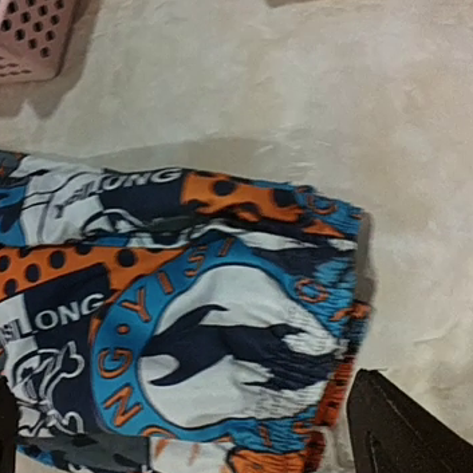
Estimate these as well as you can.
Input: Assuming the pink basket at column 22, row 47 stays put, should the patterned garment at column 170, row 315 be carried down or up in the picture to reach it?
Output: up
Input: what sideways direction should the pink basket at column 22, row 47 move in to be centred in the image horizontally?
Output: right
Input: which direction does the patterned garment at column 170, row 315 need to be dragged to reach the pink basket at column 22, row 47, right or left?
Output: left
